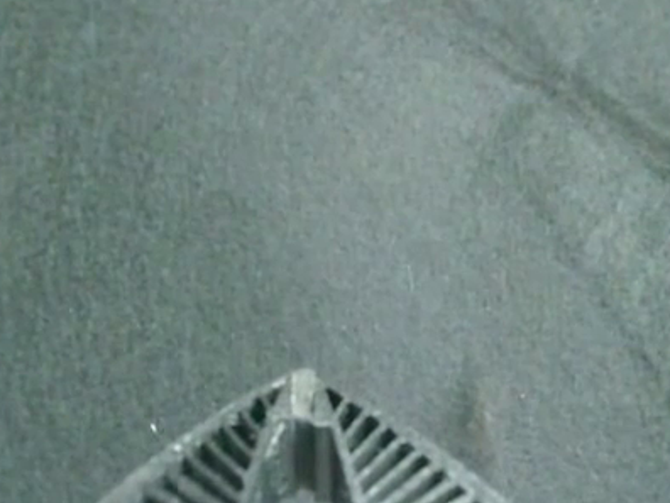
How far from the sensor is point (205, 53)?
184mm

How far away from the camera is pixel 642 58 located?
190 millimetres

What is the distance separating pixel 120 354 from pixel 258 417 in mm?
50

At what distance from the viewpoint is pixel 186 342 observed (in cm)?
15.9

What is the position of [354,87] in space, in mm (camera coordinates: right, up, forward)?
(5, 39, 183)

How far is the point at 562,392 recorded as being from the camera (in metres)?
0.159

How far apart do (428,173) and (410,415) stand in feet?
0.182

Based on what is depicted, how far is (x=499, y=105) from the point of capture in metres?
0.183

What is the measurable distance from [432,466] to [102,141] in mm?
111

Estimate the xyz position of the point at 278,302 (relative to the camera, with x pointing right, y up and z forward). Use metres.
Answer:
(-0.012, -0.011, 0.163)

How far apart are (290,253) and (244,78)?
45 millimetres

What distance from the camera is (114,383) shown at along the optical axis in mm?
156

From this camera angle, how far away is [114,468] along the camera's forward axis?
0.492 feet

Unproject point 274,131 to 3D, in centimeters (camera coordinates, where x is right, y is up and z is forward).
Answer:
(-1.4, 2.7, 17.7)

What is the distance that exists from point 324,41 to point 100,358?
0.089m

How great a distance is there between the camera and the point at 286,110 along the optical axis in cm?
18.0

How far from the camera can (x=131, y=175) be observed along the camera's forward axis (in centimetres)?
17.2
